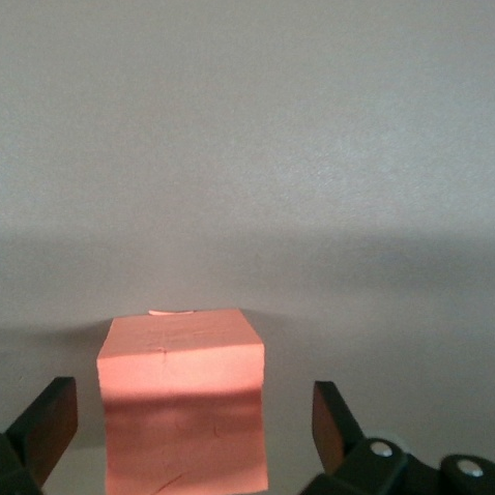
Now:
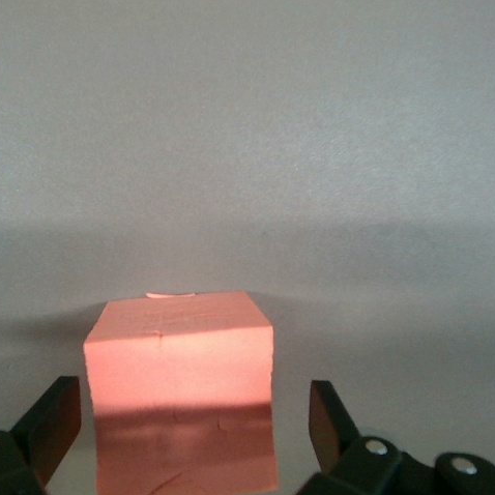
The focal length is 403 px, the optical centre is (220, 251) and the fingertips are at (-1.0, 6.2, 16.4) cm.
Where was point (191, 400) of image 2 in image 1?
[191, 409]
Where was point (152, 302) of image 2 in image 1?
[155, 320]
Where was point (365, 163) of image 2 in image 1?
[357, 177]
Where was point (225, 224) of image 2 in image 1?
[221, 245]
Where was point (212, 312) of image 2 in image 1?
[210, 329]
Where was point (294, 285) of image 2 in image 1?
[285, 302]
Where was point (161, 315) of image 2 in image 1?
[163, 332]
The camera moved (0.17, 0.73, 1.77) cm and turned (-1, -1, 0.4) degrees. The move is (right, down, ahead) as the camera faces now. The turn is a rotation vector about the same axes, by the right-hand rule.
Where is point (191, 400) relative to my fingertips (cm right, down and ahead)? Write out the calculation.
Same point in image 1: (191, 409)
Lens distortion: small
Without the rotation = (191, 409) rotated by (1, 1, -0.4) degrees = (199, 401)
Parallax in x = 199 - 191 = 8 px, too small to triangulate
Depth by eye ≈ 12.7 cm
Right of the camera = (x - centre x) × depth / focal length = (191 - 220) × 12.7 / 403 = -0.9 cm
Down from the camera = (y - centre y) × depth / focal length = (400 - 251) × 12.7 / 403 = 4.7 cm
From the fingertips = (right, down, depth) - fingertips = (-0.9, 4.7, 12.7) - (-1.0, 6.2, 16.4) = (0.1, -1.5, -3.7) cm
Would the fingertips close on that exact spot? no
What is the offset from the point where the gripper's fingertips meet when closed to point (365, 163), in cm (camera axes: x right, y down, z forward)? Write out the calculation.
Same point in image 1: (357, 177)
Lens distortion: small
Without the rotation = (357, 177) rotated by (1, 1, -0.4) degrees = (365, 168)
Parallax in y = 168 - 163 = 5 px, too small to triangulate
Depth by eye ≈ 18.6 cm
Right of the camera = (x - centre x) × depth / focal length = (365 - 220) × 18.6 / 403 = 6.7 cm
Down from the camera = (y - centre y) × depth / focal length = (163 - 251) × 18.6 / 403 = -4.1 cm
From the fingertips = (right, down, depth) - fingertips = (6.7, -4.1, 18.6) - (-1.0, 6.2, 16.4) = (7.7, -10.3, 2.2) cm
Would the fingertips close on that exact spot? no
